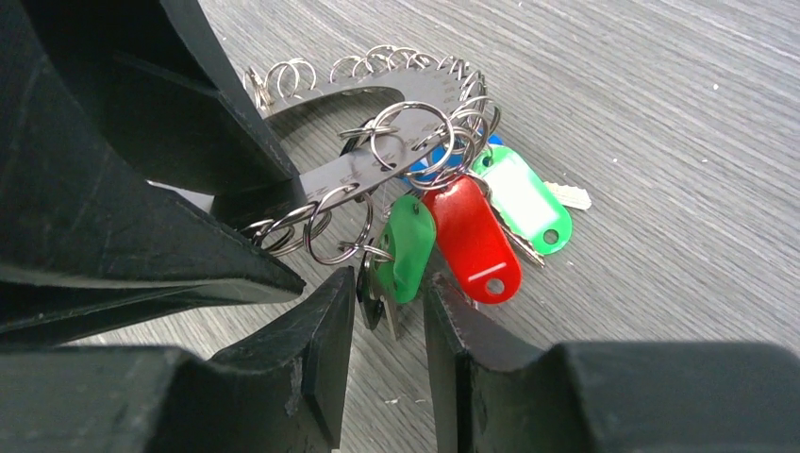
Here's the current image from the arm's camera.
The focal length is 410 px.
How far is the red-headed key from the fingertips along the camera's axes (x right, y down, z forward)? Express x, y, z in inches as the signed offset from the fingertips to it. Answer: 1.1, -0.5, -0.6
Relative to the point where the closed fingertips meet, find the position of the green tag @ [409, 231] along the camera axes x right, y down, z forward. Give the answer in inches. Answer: 0.3, -0.7, -0.6
